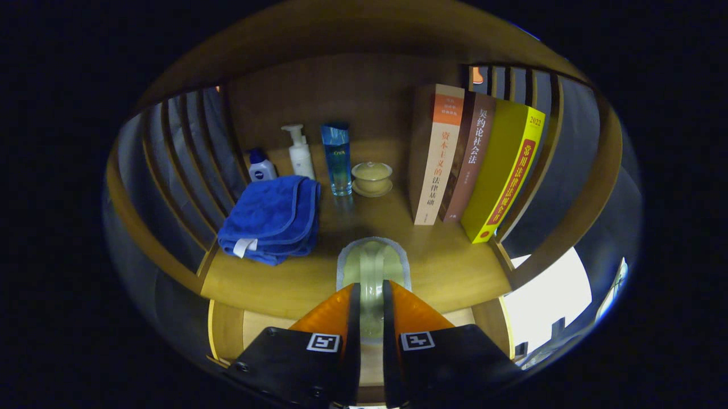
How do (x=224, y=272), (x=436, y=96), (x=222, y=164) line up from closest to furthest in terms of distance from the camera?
(x=436, y=96), (x=224, y=272), (x=222, y=164)

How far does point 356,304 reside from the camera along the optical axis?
0.342 feet

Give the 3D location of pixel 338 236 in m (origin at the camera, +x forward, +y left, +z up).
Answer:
(0.319, 0.054, -0.049)

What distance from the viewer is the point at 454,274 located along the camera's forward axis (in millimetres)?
252

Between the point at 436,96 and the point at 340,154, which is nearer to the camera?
the point at 436,96

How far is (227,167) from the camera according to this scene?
317 millimetres

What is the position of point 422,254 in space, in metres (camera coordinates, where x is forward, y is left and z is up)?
(0.285, -0.086, -0.078)

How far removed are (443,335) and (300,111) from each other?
42.6 cm

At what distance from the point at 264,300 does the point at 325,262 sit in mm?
124

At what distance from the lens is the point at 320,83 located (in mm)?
269

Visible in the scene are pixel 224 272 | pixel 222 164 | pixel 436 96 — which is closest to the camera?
pixel 436 96

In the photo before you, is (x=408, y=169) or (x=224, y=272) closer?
(x=224, y=272)

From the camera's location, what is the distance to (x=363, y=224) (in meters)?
0.343

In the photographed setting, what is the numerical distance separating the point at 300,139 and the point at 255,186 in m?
0.142

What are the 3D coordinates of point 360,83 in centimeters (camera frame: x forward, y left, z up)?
(27.6, 1.7, 28.6)

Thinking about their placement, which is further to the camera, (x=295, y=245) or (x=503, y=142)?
(x=295, y=245)

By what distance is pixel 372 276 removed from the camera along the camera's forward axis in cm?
13.6

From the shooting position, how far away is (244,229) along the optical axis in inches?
10.09

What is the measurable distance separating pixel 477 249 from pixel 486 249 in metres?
0.021

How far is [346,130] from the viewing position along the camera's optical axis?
30.5 centimetres

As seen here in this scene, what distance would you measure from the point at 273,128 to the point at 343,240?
0.311 metres

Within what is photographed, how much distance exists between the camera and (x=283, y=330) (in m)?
0.062

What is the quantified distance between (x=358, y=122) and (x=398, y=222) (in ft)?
0.805
